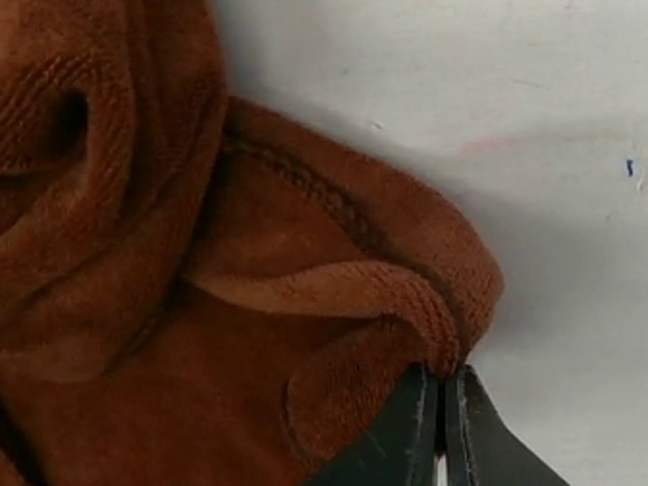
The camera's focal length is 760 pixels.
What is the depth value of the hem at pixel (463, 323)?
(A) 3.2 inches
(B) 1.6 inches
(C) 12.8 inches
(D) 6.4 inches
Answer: D
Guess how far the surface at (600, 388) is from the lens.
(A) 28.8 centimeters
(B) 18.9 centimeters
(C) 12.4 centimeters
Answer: B
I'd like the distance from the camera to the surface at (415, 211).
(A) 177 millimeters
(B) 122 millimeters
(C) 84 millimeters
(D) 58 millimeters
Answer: A
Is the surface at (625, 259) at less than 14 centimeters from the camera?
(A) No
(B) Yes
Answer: A
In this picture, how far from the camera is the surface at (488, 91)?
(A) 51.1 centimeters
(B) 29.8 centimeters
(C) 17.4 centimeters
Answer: C
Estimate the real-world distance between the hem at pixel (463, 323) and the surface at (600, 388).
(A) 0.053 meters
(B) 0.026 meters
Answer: A
